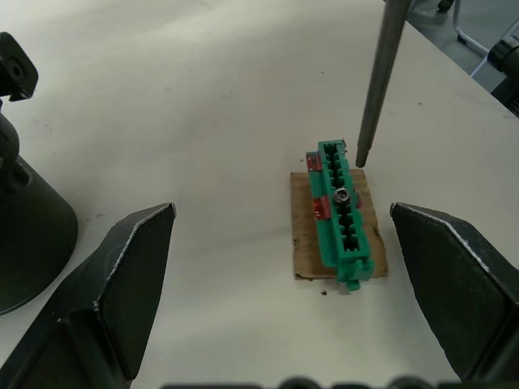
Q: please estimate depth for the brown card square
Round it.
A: Depth: 4 inches.
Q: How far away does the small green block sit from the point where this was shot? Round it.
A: I'd say 4 inches.
